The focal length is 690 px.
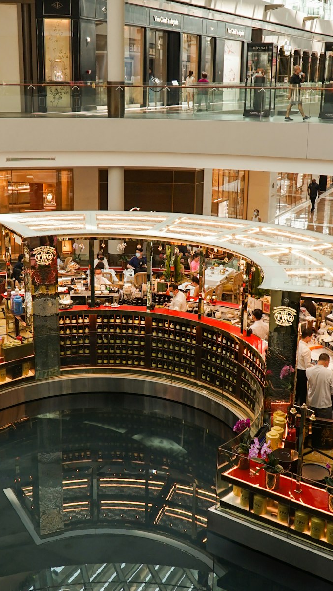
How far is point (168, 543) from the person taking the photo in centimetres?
829

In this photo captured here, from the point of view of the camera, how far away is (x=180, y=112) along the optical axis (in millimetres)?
16947

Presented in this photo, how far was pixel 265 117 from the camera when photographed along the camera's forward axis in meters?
16.5

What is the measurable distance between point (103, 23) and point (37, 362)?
12939 mm

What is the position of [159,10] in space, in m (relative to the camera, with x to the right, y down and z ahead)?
(-0.21, -9.00, 21.84)

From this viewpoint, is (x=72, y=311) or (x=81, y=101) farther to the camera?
(x=81, y=101)

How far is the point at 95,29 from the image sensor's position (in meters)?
20.5

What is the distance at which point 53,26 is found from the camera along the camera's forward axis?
19812 mm

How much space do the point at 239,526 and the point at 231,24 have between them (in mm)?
22419

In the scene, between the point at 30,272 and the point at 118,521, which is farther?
the point at 30,272

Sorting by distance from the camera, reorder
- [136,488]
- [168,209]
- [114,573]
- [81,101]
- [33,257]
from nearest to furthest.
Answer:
[114,573]
[136,488]
[33,257]
[81,101]
[168,209]

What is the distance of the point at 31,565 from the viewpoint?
7.75 metres

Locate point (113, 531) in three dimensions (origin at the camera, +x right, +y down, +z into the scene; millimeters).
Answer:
(-656, 2896, 8484)

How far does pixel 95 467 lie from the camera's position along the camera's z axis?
9.86 meters

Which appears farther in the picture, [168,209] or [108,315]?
[168,209]

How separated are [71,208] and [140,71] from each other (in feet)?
16.2

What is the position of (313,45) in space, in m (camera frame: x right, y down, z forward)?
(7.08, -12.07, 33.52)

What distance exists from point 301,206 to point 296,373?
20.7 m

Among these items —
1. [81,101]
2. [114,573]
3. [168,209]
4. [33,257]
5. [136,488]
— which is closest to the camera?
[114,573]

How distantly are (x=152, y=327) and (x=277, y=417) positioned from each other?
4.01m

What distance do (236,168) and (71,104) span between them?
435cm

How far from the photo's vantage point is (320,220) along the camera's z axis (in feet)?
77.5

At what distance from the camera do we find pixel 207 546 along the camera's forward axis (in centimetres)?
823
